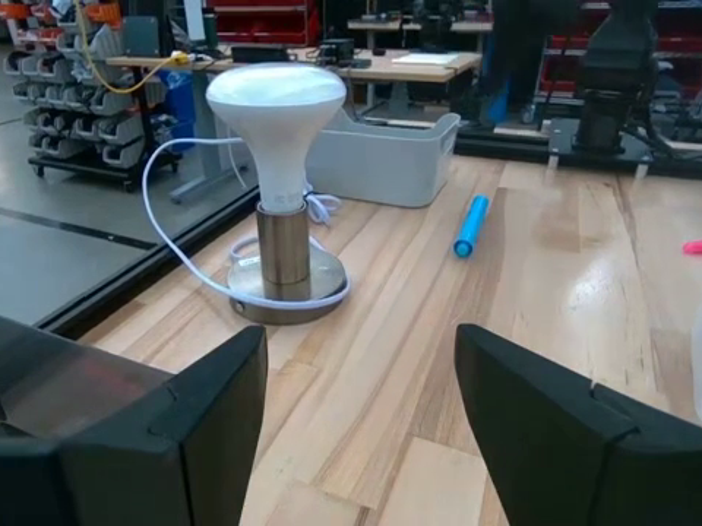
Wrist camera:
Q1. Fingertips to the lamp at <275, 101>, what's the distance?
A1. 0.223 m

